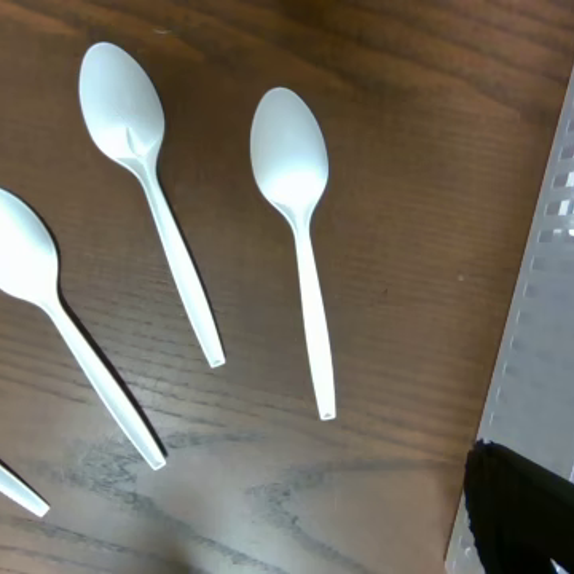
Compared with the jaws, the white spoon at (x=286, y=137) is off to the right.
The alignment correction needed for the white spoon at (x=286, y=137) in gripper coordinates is 1.3 inches to the right and 1.1 inches up.
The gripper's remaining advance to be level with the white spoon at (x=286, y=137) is 7.4 inches.
